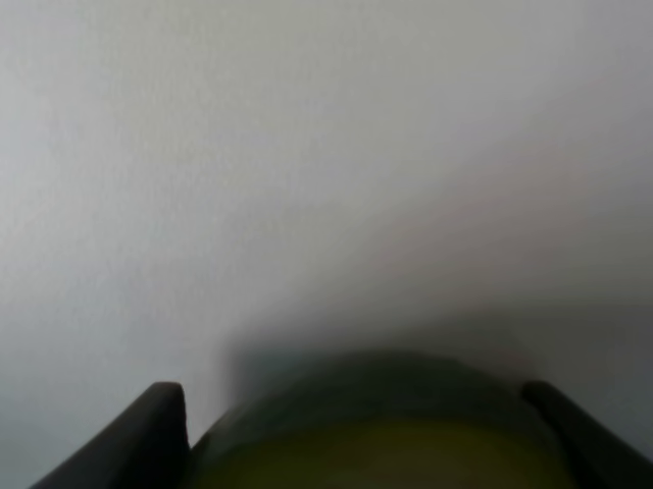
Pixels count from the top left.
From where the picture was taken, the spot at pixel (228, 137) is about 11.6 centimetres away.
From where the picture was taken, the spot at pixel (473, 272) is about 12.3 centimetres away.
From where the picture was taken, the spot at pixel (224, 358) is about 13.3 centimetres away.
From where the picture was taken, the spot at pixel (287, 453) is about 8.6 centimetres away.
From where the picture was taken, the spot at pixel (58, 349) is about 13.4 centimetres away.
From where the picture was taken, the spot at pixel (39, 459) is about 14.6 centimetres away.
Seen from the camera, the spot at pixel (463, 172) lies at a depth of 11.6 centimetres.
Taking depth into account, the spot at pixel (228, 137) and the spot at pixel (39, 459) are 9.0 centimetres apart.
